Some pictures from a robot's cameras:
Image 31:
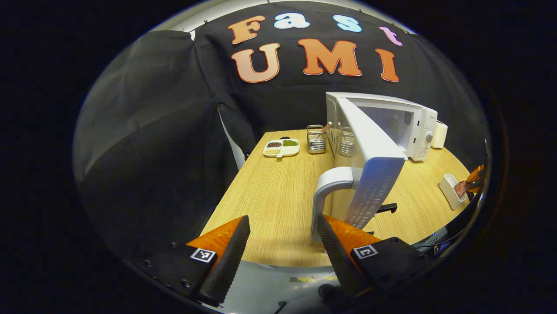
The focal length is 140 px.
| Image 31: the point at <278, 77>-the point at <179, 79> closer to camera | the point at <179, 79> |
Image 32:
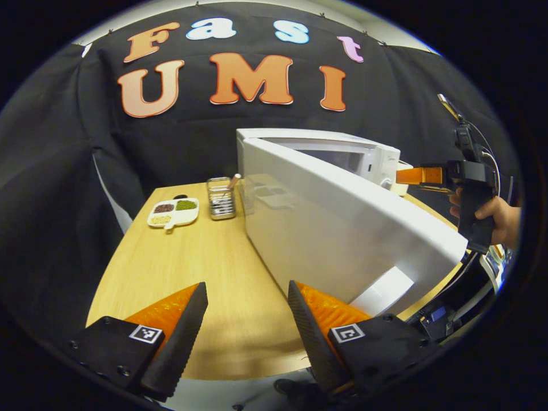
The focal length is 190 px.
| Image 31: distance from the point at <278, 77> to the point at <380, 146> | 850 millimeters |
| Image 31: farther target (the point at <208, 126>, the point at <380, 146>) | the point at <208, 126> |
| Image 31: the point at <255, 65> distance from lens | 677 millimeters |
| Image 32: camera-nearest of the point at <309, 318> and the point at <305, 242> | the point at <309, 318> |
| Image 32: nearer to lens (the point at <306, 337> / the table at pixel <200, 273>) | the point at <306, 337> |
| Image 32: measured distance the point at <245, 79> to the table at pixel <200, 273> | 829 millimeters |
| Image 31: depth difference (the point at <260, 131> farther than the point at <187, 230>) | 459 millimeters |
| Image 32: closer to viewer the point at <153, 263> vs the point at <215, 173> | the point at <153, 263> |
